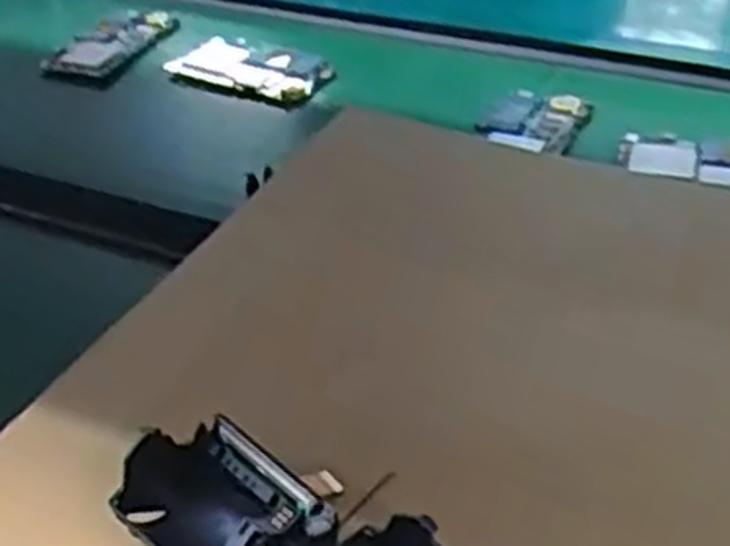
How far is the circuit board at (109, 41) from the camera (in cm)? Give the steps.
Opposite edges: (55, 75), (170, 13)
Actual size ≈ 10.4 cm
Size in the image = √((170 − 55)² + (75 − 13)²) = 131 px
Focal length ≈ 1070 px
Depth = focal length × actual size ÷ size in the image = 1070 × 10.4 ÷ 131 = 84.9 cm
